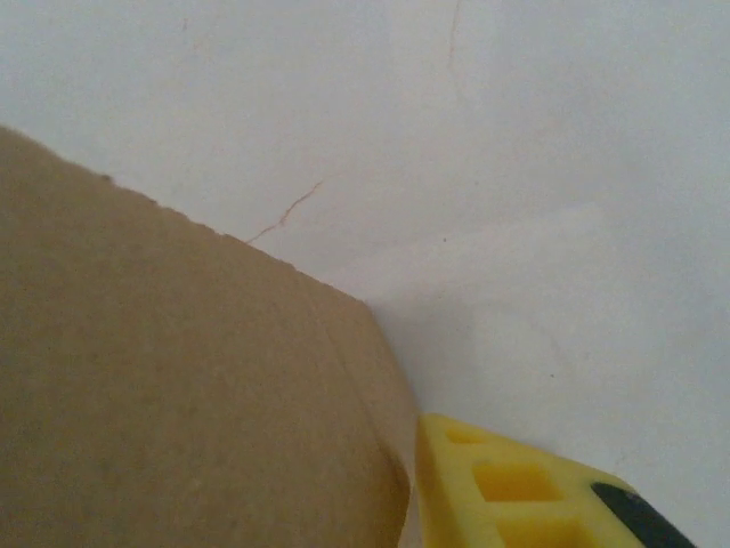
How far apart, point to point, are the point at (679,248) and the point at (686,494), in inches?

About 3.3in

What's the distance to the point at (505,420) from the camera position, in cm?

About 15.8cm

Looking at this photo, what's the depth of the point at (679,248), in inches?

About 6.2in

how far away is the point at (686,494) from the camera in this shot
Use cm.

About 14.7cm

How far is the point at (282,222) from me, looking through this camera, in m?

About 0.180m

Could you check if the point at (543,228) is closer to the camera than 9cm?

Nope

